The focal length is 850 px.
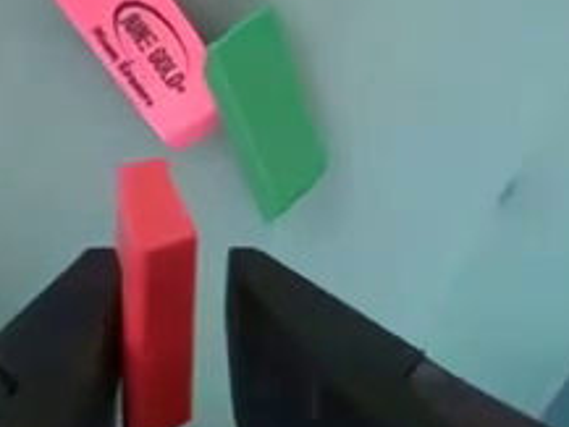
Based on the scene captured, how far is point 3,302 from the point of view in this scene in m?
0.225

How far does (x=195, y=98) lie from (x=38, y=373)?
13.4cm

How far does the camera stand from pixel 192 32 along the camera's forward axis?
189 millimetres

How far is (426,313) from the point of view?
0.838ft

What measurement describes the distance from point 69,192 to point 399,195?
0.285 feet

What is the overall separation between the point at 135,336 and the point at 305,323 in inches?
0.69

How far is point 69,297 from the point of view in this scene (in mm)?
86

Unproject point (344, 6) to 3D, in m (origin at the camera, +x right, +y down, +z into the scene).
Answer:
(0.013, -0.049, 0.204)

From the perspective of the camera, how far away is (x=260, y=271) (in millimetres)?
100

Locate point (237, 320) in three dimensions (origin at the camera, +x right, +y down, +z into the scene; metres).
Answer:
(-0.006, 0.012, 0.097)

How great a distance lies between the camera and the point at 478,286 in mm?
254

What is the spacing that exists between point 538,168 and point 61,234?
0.414 feet

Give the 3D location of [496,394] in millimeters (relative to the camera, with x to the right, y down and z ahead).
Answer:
(61, 53, 275)

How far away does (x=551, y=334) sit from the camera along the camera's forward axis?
0.267 meters

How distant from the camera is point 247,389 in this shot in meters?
0.095

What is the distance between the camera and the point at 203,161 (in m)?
0.212

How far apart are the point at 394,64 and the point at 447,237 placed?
55 mm

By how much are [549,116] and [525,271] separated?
47 mm
